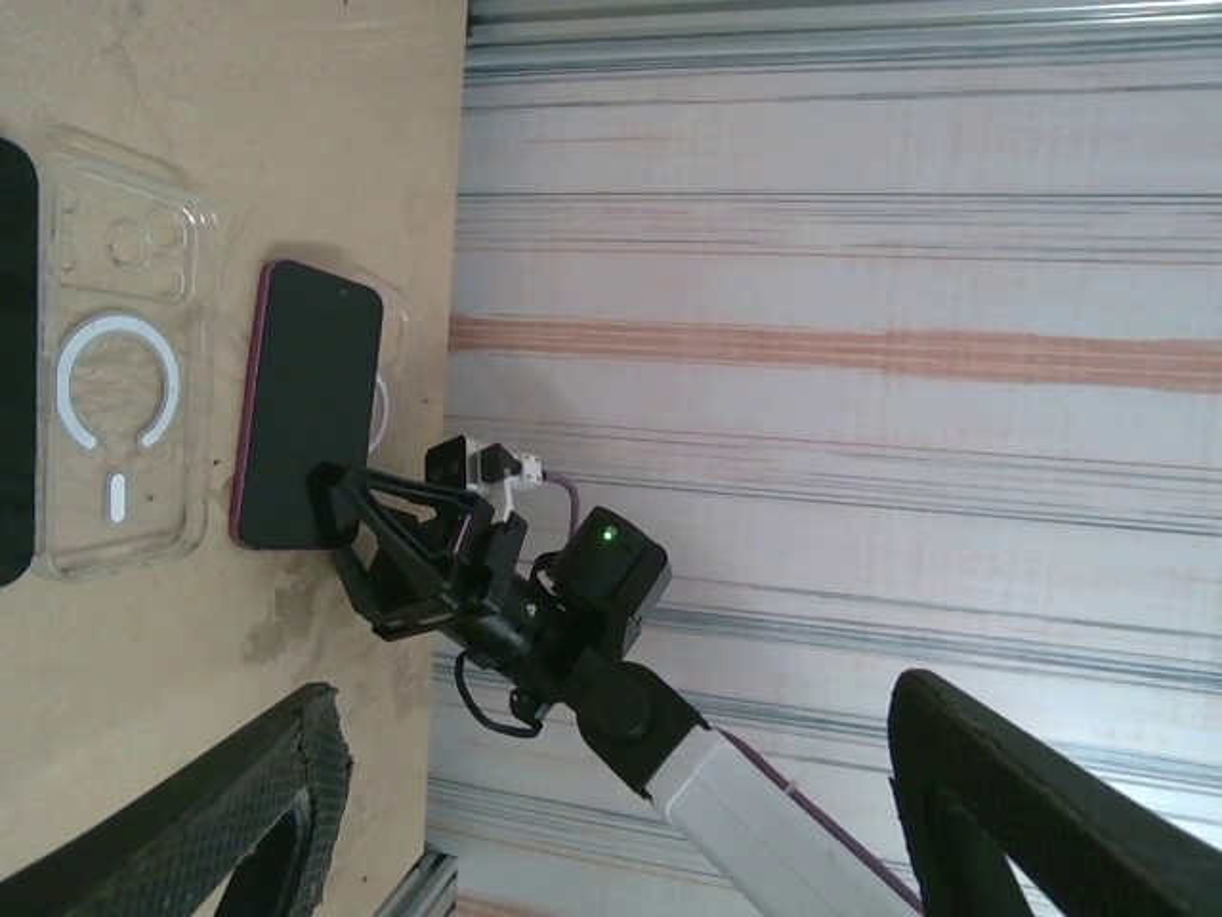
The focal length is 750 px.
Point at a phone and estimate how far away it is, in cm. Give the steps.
Position in the image: (312, 371)
Endpoints: (291, 548), (324, 271)
Span in the image = sqrt((324 - 291)^2 + (548 - 271)^2) = 279 px
True span ≈ 14.9 cm
Distance from the camera = focal length * true span / span in the image = 750 * 14.9 / 279 = 40.1 cm
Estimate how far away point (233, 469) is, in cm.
36.0
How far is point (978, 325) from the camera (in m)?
0.557
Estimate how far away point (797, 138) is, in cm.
57.7
